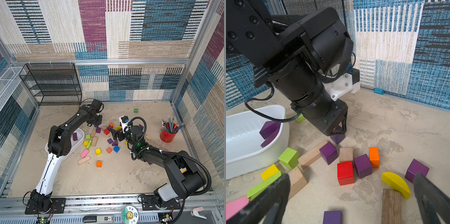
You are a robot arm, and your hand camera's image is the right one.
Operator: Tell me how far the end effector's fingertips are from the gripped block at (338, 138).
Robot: 0.233 meters
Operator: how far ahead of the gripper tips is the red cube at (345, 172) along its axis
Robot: 0.105 meters
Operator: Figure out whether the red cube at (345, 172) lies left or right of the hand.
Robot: left
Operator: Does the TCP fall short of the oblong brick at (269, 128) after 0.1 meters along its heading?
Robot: yes
